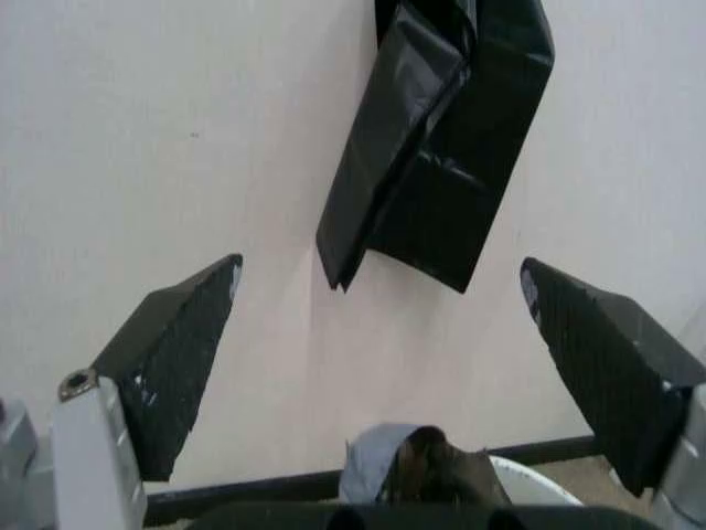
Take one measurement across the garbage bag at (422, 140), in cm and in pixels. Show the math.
Real size ~ 20.8 cm
Edge pixels: (354, 123), (513, 164)
Apparent size = sqrt((513 - 354)**2 + (164 - 123)**2) = 164 px
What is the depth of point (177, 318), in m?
0.09
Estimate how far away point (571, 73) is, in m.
0.51
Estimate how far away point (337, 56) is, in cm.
41.3
